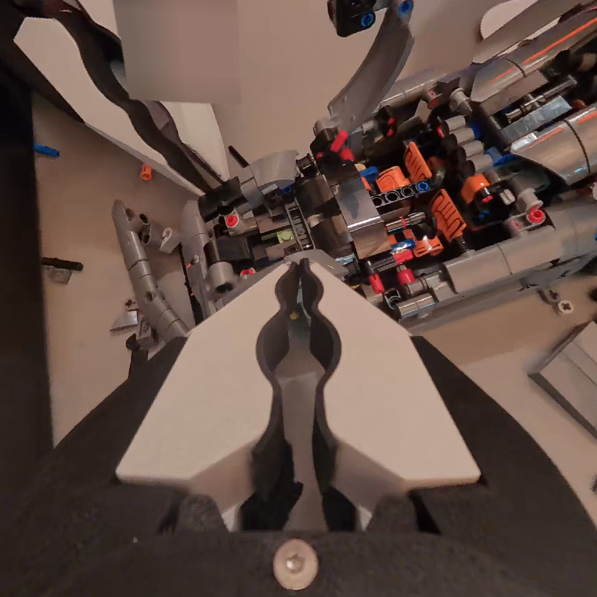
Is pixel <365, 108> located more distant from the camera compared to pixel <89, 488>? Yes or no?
yes
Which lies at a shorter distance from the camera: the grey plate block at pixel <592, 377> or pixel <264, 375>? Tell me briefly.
It looks like pixel <264, 375> is nearer.
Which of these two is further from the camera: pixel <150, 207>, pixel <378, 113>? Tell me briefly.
That would be pixel <150, 207>.
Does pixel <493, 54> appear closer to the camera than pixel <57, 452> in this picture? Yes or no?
no
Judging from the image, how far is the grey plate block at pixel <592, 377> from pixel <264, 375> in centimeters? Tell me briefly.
Looks like 17.6 cm.
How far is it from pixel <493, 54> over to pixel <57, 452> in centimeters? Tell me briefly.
21.8 cm or so.
